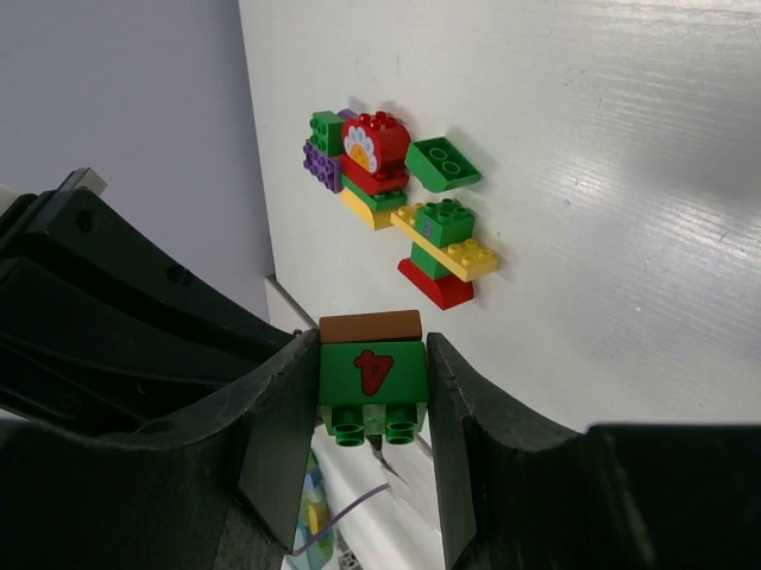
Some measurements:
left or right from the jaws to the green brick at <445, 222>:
right
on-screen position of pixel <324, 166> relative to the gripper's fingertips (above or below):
above
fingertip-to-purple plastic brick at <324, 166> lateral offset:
left by 60 millimeters
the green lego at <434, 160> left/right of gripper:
right
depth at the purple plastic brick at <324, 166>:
446 millimeters
